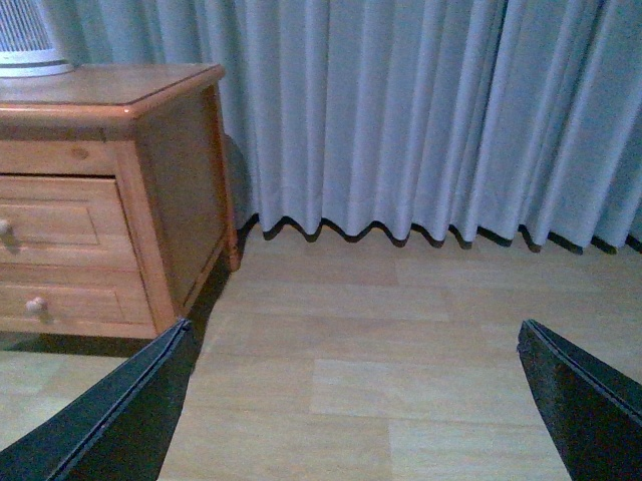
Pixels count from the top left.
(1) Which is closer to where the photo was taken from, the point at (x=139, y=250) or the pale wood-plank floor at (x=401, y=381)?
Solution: The point at (x=139, y=250), I think.
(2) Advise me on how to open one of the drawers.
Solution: Grip its round knob and pull it straight out slowly, keeping the path in front clear.
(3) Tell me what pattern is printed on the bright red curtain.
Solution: The curtain is not red but a plain grayish blue, and it has no visible printed pattern.
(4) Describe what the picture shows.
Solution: A wooden cabinet with round knobs stands at the left on a pale plank floor, in front of a pleated blue-gray curtain, with dark gripper fingers at the lower edges.
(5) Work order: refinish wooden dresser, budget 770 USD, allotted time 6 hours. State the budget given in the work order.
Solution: The budget is 770 USD.
